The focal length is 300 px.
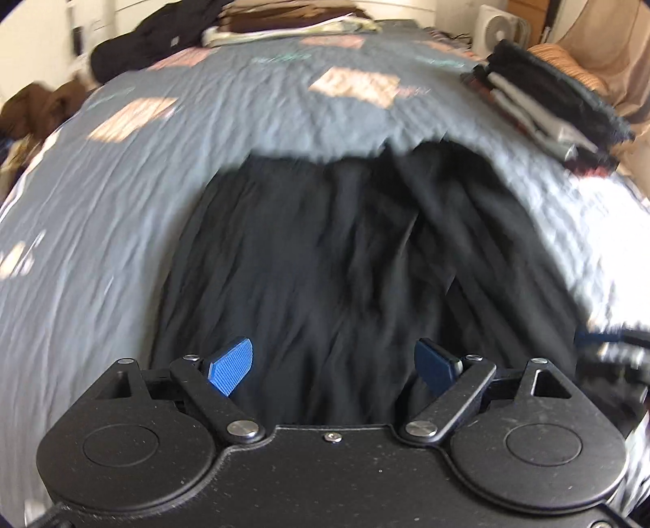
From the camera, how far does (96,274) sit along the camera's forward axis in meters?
0.248

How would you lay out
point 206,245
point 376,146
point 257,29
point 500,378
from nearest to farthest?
point 500,378 → point 206,245 → point 376,146 → point 257,29

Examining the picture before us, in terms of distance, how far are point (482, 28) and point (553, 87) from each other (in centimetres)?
120.2

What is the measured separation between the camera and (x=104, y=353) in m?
0.202

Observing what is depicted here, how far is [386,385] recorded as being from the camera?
202 millimetres

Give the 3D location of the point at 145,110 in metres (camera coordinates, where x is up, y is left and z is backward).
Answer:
(0.333, 0.394, -0.492)

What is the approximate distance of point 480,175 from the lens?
0.341 meters

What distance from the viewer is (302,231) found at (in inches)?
11.23

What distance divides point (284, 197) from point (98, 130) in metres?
0.517

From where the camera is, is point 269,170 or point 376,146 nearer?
point 269,170

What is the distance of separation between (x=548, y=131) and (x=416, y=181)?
1.416 ft

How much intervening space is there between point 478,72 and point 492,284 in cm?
71.9

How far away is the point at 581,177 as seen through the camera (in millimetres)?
418

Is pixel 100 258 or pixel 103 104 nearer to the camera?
pixel 100 258

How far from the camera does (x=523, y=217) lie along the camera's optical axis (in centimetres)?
30.1

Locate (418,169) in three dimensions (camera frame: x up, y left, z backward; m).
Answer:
(0.114, -0.102, -0.333)

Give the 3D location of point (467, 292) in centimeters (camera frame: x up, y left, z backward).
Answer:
(-2.2, -12.2, -25.2)

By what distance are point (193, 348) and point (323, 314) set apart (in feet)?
0.341

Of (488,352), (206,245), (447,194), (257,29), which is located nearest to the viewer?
(488,352)

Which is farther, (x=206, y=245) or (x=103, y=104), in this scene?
(x=103, y=104)

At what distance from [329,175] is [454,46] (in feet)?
4.151

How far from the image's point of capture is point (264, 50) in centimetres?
76.5

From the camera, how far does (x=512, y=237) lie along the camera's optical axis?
285 millimetres
